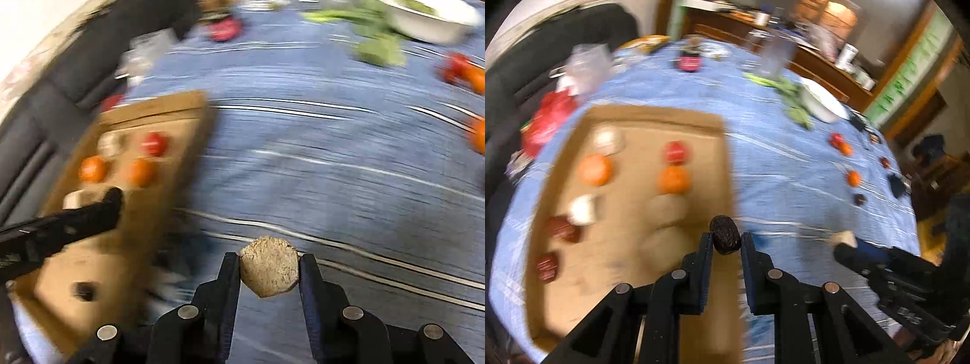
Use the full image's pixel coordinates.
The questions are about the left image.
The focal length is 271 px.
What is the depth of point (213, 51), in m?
0.418
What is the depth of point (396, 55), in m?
0.272
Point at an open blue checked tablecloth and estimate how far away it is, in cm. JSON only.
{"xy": [358, 159], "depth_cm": 21.8}
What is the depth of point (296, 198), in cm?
21.7
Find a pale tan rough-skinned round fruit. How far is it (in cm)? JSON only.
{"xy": [268, 272], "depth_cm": 11.3}
